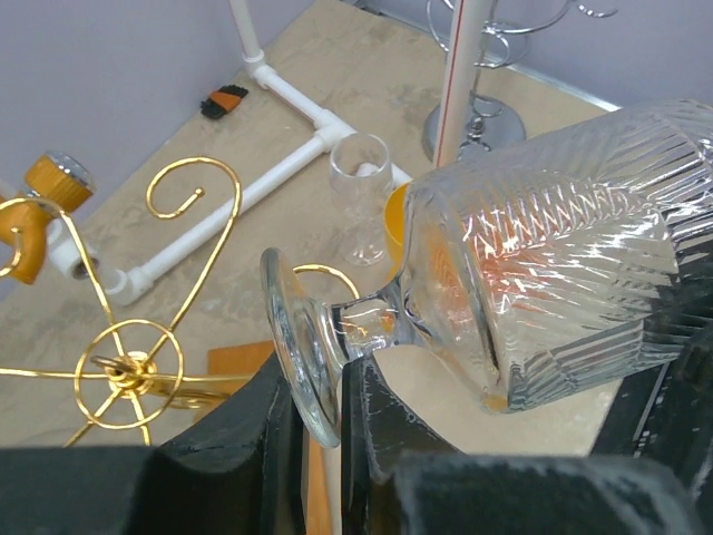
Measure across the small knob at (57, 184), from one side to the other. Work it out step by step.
True size ≈ 3.1 cm
Edge pixels: (45, 197), (78, 163)
Apparent size = sqrt((78 - 45)^2 + (197 - 163)^2) = 47 px
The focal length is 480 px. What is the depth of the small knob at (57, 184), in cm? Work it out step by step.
Distance from the camera = focal length * true size / apparent size = 480 * 3.1 / 47 = 31.7 cm
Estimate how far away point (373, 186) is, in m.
0.484
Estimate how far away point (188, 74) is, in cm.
70.5
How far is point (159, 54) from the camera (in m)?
0.648
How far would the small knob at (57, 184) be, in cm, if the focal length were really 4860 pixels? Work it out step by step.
Distance from the camera = focal length * true size / apparent size = 4860 * 3.1 / 47 = 320.6 cm
